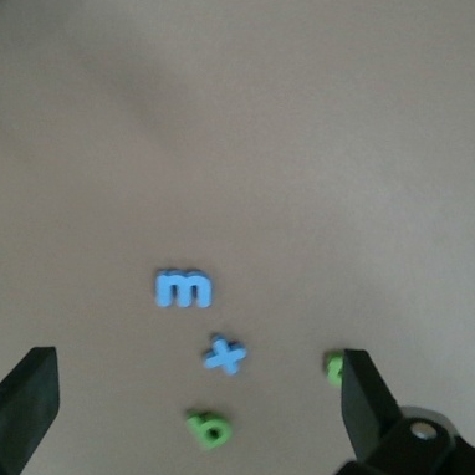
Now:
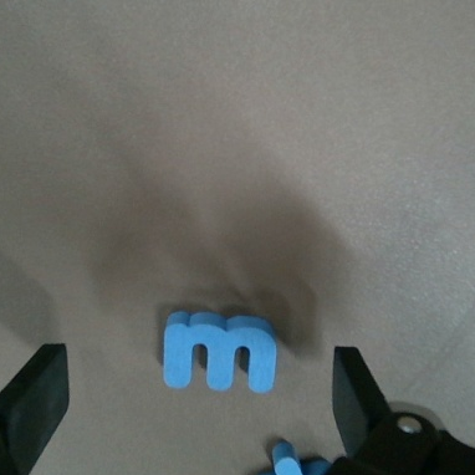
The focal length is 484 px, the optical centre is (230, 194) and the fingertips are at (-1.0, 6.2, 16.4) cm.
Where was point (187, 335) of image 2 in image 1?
[167, 280]
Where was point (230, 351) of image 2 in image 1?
[188, 287]
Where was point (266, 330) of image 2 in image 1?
[206, 277]
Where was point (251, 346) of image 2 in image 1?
[198, 284]
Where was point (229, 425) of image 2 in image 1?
[188, 327]
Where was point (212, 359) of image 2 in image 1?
[179, 292]
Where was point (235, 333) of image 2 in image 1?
[191, 279]
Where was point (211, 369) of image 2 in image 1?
[179, 297]
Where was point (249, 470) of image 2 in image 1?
[201, 350]
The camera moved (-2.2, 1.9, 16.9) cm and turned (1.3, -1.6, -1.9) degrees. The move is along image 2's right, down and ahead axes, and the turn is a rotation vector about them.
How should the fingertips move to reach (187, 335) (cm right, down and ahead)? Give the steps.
Match in image 1: (167, 280)
Lens distortion: small
With the camera's turn undone = (167, 280) rotated by (-1.3, 1.6, 1.9) degrees = (177, 289)
Disparity in y = 289 − 335 = -46 px
Pixels from centre = 289 − 194 = 95 px
Depth = (focal length × move down − pixels from centre × move ahead) / disparity = (484 × 1.9 − 95 × 16.9) / (-46) = (919.6 − 1605.5) / (-46) = -685.9 / (-46) = 14.9 cm
Right of the camera = (x − centre x) × depth / focal length = (187 − 230) × 14.9 / 484 = -1.3 cm
Down from the camera = (y − centre y) × depth / focal length = (335 − 194) × 14.9 / 484 = 4.3 cm
From the fingertips = (right, down, depth) − fingertips = (-1.3, 4.3, 14.9) − (-1.0, 6.2, 16.4) = (-0.3, -1.9, -1.5) cm
Between the fingers? no
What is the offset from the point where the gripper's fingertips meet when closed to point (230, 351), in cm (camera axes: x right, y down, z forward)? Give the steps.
Match in image 1: (188, 287)
Lens distortion: small
With the camera's turn undone = (188, 287) rotated by (-1.3, 1.6, 1.9) degrees = (198, 297)
Disparity in y = 297 − 351 = -54 px
Pixels from centre = 297 − 194 = 103 px
Depth = (focal length × move down − pixels from centre × move ahead) / disparity = (484 × 1.9 − 103 × 16.9) / (-54) = (919.6 − 1740.7) / (-54) = -821.1 / (-54) = 15.2 cm
Right of the camera = (x − centre x) × depth / focal length = (230 − 230) × 15.2 / 484 = 0.0 cm
Down from the camera = (y − centre y) × depth / focal length = (351 − 194) × 15.2 / 484 = 4.9 cm
From the fingertips = (right, down, depth) − fingertips = (0.0, 4.9, 15.2) − (-1.0, 6.2, 16.4) = (1.0, -1.3, -1.2) cm
Between the fingers? maybe
